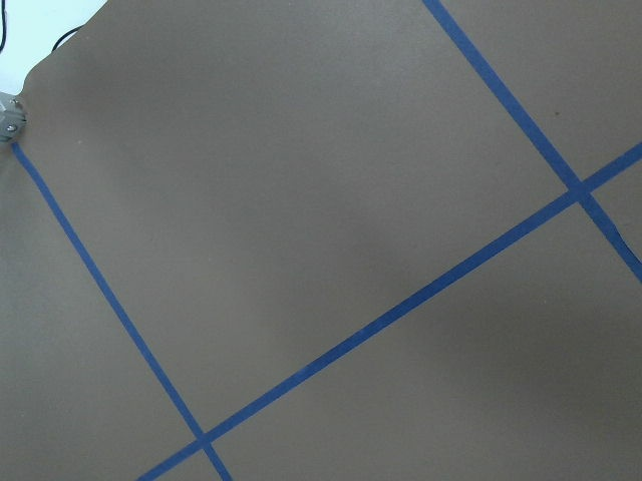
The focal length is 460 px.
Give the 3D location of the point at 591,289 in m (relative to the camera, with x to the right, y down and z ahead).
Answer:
(0.201, 0.038, 0.344)

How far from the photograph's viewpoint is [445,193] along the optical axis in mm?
370

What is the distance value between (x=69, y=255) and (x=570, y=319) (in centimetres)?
46.5

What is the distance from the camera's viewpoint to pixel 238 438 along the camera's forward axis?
0.430 metres

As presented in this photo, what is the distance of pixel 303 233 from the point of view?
1.325 feet

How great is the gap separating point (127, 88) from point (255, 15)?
0.144 meters

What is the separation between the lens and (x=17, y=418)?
503 mm

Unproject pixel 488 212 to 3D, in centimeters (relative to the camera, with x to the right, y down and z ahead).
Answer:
(13.0, -2.0, 36.2)

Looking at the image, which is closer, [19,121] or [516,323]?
[516,323]

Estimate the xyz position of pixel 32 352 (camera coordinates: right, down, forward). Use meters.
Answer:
(-0.308, 0.121, 0.492)

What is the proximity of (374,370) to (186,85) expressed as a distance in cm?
30.8

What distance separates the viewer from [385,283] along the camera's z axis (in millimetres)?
386

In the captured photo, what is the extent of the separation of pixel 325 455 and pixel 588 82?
0.368m

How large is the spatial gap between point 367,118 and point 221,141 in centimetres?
13.5

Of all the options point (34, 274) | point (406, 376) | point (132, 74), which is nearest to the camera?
point (406, 376)

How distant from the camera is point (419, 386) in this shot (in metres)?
0.382

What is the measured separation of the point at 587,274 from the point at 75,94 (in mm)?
491

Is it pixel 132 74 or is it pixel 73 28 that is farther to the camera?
pixel 73 28

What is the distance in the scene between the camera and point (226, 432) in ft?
1.420

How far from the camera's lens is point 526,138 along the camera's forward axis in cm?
35.2

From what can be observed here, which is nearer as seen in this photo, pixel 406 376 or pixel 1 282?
pixel 406 376

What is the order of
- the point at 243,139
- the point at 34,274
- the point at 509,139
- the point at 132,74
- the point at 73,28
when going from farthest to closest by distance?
the point at 73,28 > the point at 34,274 > the point at 132,74 > the point at 243,139 > the point at 509,139

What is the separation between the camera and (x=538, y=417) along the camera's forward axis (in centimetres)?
35.8
